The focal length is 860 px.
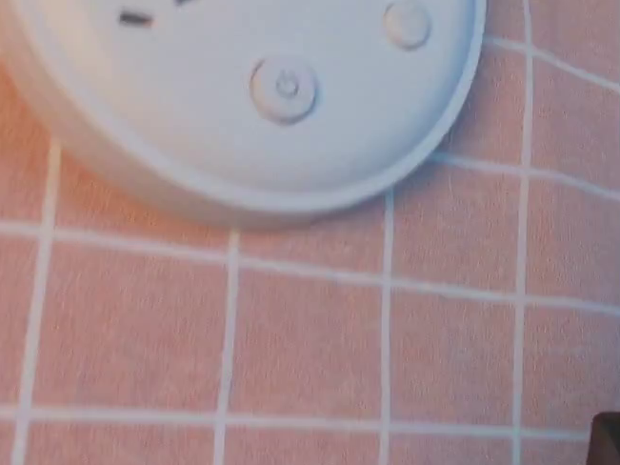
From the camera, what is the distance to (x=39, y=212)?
0.677ft

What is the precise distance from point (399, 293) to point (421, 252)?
0.049 feet

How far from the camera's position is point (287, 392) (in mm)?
227

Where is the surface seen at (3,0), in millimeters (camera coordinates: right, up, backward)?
(-66, 50, -190)

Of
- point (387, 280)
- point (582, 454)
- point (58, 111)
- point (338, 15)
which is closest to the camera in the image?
point (58, 111)

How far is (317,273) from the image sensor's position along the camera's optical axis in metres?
0.237

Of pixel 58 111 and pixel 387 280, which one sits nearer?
pixel 58 111

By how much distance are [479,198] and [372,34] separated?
71 millimetres

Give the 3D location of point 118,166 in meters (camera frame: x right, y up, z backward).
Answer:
(-0.044, 0.015, -0.200)

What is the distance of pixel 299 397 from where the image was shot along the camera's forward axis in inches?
9.00

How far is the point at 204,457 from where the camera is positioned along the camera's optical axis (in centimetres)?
21.4

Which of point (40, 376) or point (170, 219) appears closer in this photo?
point (40, 376)

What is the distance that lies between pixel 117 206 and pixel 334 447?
0.282ft

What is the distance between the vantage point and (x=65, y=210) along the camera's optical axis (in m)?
0.209

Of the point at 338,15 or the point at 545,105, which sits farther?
the point at 545,105

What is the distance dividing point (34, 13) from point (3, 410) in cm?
8.8

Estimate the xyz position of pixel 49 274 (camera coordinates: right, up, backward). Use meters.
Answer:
(-0.062, -0.010, -0.205)

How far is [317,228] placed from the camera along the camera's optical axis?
0.786 ft

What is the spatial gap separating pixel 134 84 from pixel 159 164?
18mm

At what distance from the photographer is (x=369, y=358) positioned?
24.0 centimetres

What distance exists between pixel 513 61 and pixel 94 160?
14.7cm

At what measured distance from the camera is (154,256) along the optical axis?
0.713 feet

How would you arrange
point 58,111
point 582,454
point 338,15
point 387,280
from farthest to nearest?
point 582,454 → point 387,280 → point 338,15 → point 58,111
